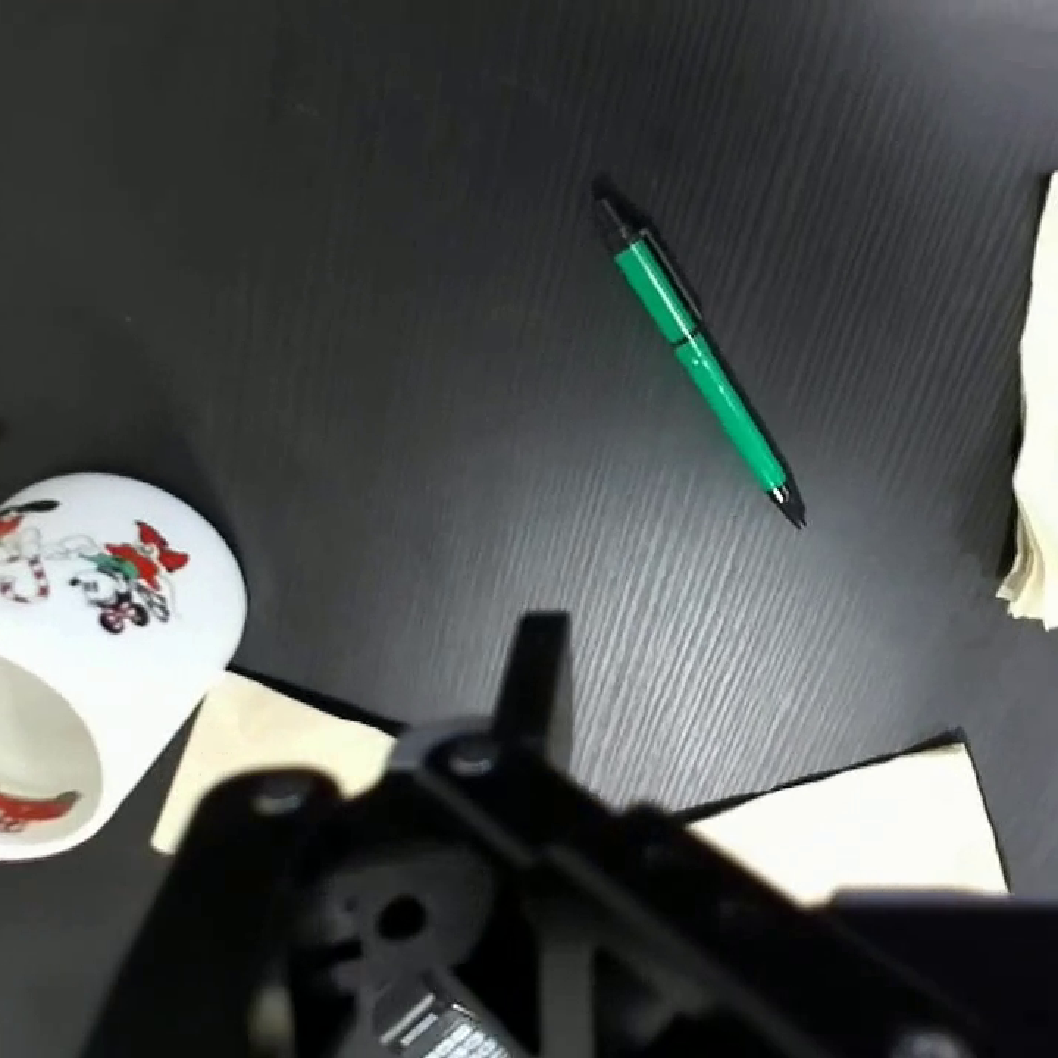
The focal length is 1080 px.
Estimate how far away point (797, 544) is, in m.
0.412
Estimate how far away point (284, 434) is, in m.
0.393
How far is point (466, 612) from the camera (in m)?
0.427
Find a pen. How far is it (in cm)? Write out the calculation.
Pixel: (644, 262)
Edge pixels: (596, 185), (803, 524)
Apparent span = sqrt((803 - 596)^2 + (524 - 185)^2) = 397 px
True span ≈ 14.2 cm
Distance = focal length * true span / apparent span = 1080 * 14.2 / 397 = 38.6 cm
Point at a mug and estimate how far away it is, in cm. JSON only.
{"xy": [102, 666], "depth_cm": 33.0}
